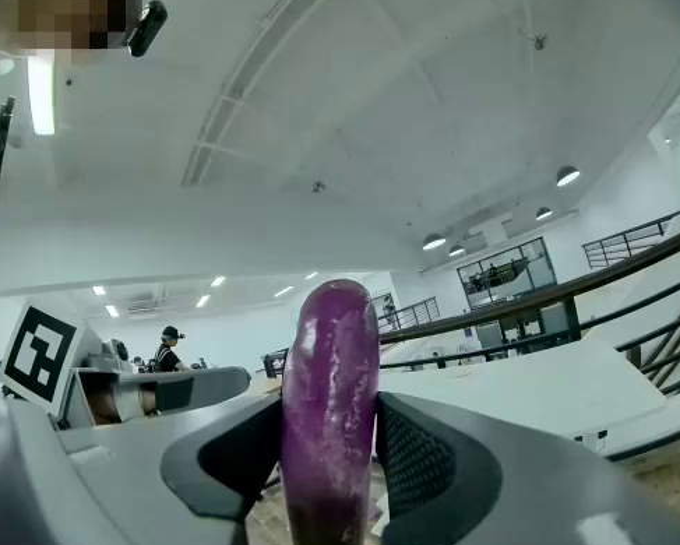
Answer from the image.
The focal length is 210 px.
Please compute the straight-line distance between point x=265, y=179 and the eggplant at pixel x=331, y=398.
Around 352.7 cm
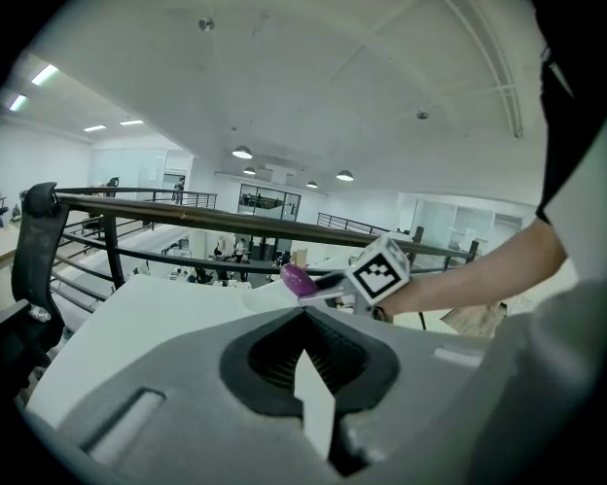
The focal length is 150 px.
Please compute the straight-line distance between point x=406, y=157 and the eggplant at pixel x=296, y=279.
Around 515.2 cm
